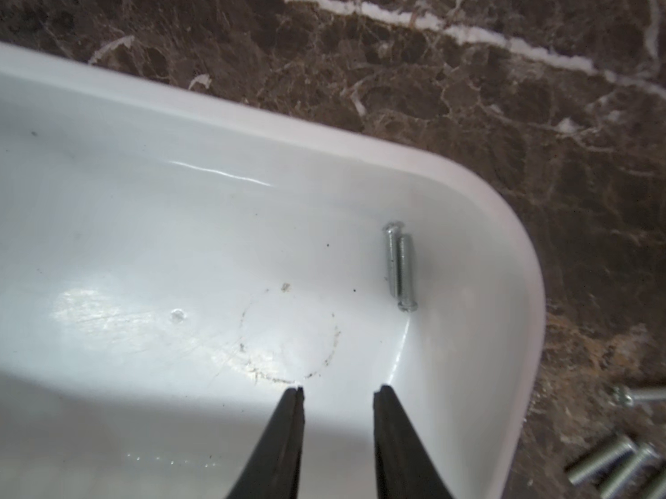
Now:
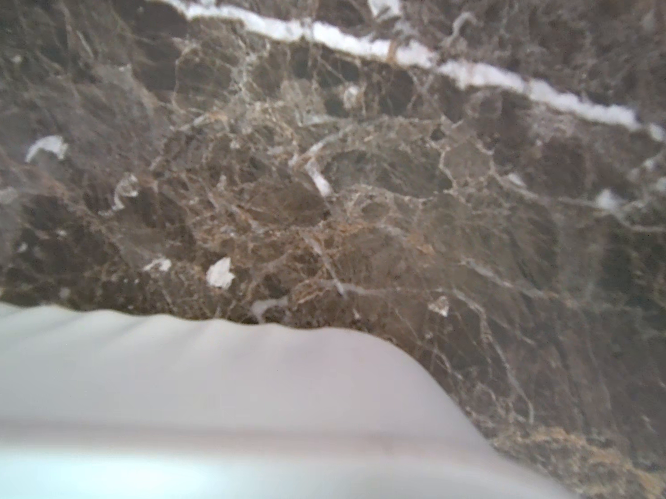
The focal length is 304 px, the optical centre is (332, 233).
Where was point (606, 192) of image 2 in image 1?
[567, 120]
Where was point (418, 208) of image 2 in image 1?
[424, 126]
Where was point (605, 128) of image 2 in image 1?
[568, 72]
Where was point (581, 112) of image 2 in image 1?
[549, 60]
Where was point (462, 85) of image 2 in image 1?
[460, 42]
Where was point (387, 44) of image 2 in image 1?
[409, 15]
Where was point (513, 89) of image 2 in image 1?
[498, 45]
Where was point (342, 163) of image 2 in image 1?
[374, 94]
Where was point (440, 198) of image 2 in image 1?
[440, 120]
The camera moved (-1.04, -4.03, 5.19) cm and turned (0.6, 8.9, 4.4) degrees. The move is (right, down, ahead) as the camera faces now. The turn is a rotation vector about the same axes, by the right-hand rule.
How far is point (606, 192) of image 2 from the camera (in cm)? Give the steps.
Same point in image 1: (567, 120)
Lens distortion: small, but non-square pixels can throw off triangulation
Depth by eye ≈ 9.9 cm
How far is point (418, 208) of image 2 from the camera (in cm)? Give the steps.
Same point in image 1: (424, 126)
Lens distortion: small, but non-square pixels can throw off triangulation
Depth by eye ≈ 9.6 cm
